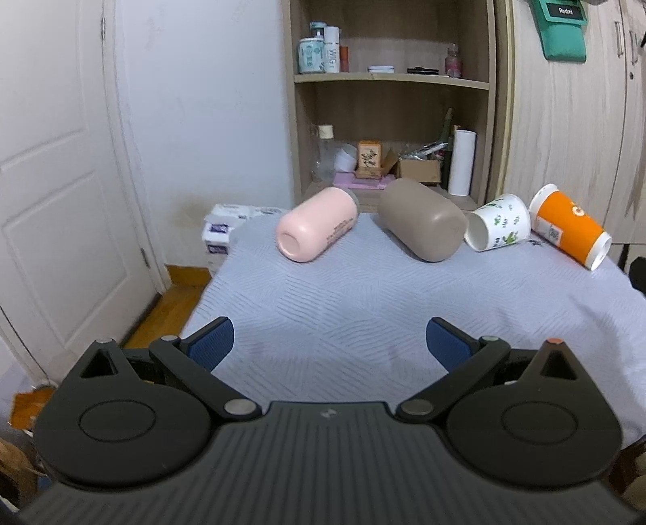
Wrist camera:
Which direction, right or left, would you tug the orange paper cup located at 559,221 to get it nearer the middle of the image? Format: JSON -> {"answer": "left"}
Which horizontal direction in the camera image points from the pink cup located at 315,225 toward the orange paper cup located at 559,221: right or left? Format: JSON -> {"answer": "right"}
